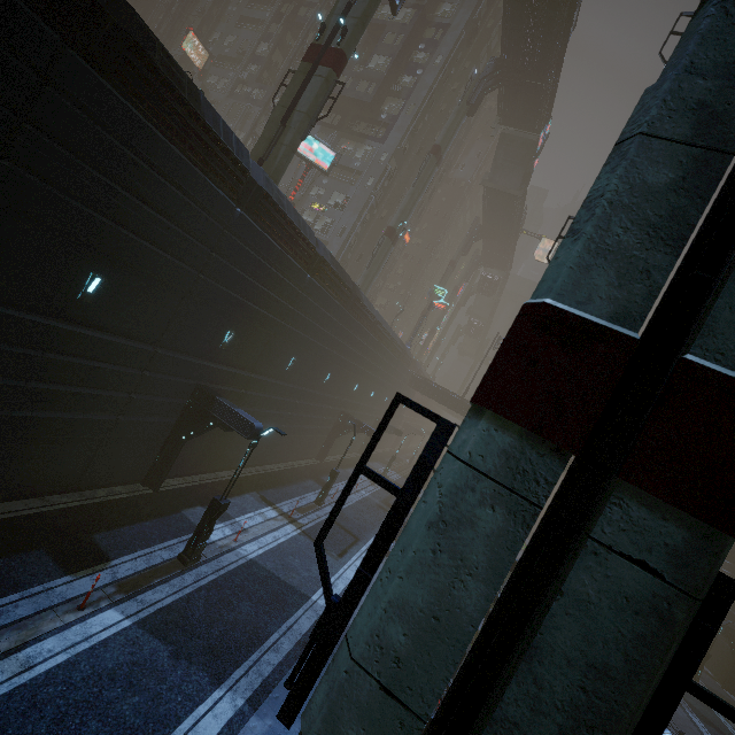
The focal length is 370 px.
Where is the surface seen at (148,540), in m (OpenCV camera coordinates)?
(-7.73, 6.10, 12.98)

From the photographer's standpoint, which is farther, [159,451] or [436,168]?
[436,168]

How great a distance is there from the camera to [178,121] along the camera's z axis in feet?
35.6

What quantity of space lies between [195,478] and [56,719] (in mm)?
11860

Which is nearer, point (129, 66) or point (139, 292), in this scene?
point (129, 66)

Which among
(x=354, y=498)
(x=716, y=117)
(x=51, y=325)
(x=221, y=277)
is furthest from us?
(x=354, y=498)

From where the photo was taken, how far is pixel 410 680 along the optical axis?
3111mm

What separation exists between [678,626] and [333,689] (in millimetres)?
2813

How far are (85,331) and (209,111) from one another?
7959 mm

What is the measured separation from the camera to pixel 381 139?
39.5 meters

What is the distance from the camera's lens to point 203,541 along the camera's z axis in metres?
13.0

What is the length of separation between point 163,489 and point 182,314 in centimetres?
810

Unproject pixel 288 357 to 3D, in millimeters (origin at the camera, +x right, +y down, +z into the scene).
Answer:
(-4632, -575, 21641)

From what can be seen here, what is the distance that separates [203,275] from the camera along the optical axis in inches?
545

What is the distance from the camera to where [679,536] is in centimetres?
277

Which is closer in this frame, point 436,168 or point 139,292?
point 139,292

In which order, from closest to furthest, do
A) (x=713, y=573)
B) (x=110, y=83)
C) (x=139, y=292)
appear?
1. (x=713, y=573)
2. (x=110, y=83)
3. (x=139, y=292)

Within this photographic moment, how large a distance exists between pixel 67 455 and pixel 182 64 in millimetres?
59144

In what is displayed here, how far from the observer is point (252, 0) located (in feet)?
163

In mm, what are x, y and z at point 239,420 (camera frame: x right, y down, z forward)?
(-5221, 2177, 14984)

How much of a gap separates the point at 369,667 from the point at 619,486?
2.63m

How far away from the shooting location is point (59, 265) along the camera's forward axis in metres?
9.80

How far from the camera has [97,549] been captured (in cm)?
1146
